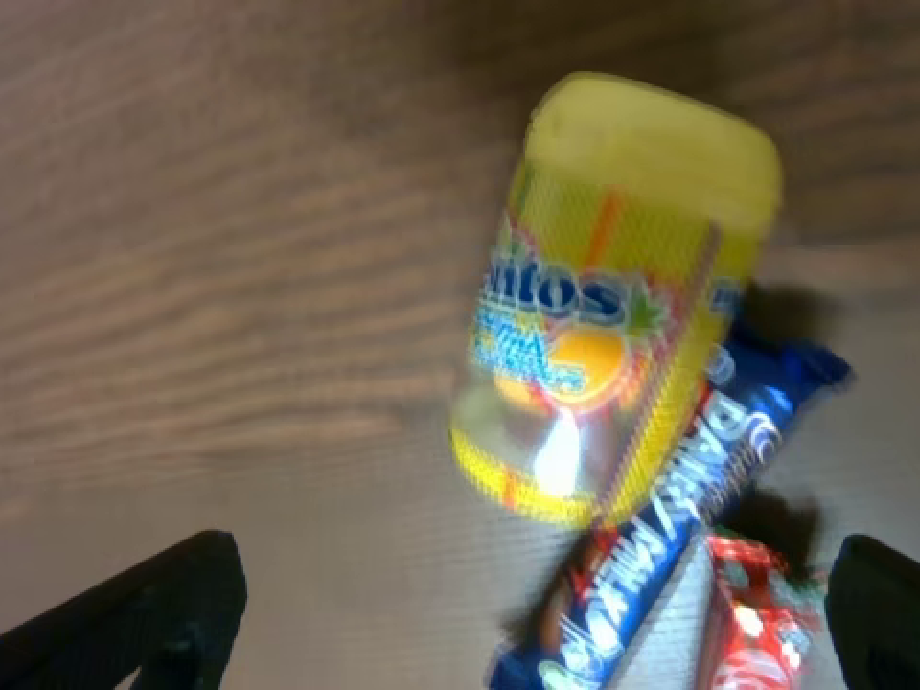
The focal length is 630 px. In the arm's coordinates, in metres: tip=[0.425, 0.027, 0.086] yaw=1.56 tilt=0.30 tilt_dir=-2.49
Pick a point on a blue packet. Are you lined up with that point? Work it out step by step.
Blue packet: pixel (765, 376)
Going straight down, the gripper lands at: (562, 462)
Offset right in the image ≈ 0.047 m
Offset up in the image ≈ 0.014 m
Image right, in the arm's axes = (cos(yaw), sin(yaw)) = (cos(1.56), sin(1.56)) = (0.011, 1.000)
Image up, in the arm's axes = (-sin(yaw), cos(yaw)) = (-1.000, 0.011)
Move = offset right × image right + offset up × image up = 0.047 × (0.011, 1.000) + 0.014 × (-1.000, 0.011) = (-0.013, 0.047) m
Target = tip + move = (0.425, 0.027) + (-0.013, 0.047) = (0.412, 0.074) m
Distance to move = √((-0.013)² + 0.047²) = 0.049 m
Lined up (within 0.02 m)? 0.049 ≥ 0.02, so no
